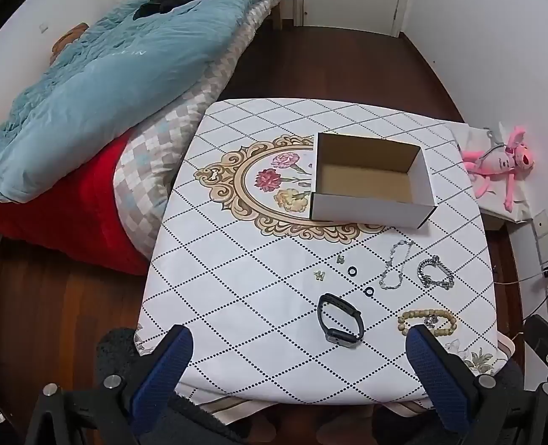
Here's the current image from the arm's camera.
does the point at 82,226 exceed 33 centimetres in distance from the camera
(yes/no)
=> yes
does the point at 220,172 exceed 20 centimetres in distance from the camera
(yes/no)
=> yes
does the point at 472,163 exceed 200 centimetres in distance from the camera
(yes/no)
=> no
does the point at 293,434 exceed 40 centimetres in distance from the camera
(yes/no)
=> yes
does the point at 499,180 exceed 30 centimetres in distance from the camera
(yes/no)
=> yes
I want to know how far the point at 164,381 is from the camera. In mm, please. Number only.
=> 75
